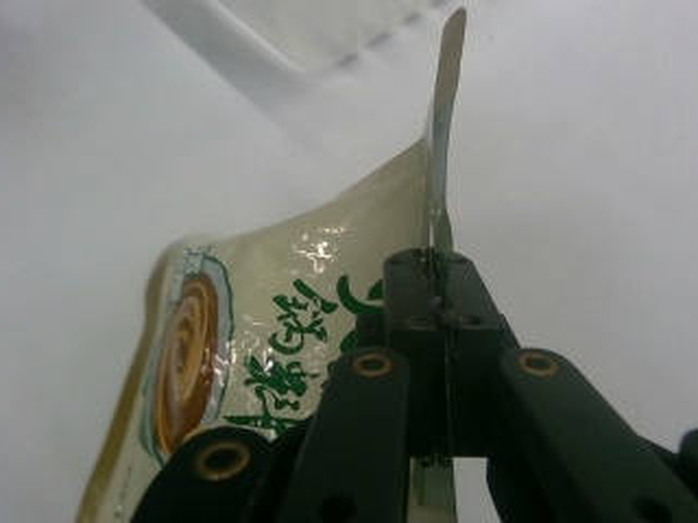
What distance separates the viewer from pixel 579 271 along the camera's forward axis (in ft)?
0.63

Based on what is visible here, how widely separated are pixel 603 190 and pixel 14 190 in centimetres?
28.2

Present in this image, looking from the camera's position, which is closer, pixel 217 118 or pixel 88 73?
pixel 217 118

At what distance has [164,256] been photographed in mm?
218

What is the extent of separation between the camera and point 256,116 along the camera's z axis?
0.824 feet

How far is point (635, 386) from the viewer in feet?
0.55

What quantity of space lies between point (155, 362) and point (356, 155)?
12.8 cm

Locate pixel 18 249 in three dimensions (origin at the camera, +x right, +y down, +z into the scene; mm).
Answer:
(-151, -6, 228)

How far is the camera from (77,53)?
0.29 metres

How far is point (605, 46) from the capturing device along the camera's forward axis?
251 mm

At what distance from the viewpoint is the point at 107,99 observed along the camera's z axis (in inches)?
10.52

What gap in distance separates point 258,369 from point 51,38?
25.2cm

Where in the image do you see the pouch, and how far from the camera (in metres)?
(251, 360), 0.188 metres

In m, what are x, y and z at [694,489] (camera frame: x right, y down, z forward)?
(0.040, 0.027, 0.052)

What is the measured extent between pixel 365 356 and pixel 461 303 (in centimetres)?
2.2

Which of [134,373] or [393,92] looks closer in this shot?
[134,373]

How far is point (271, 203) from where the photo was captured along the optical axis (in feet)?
0.74

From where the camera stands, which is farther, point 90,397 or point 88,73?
point 88,73
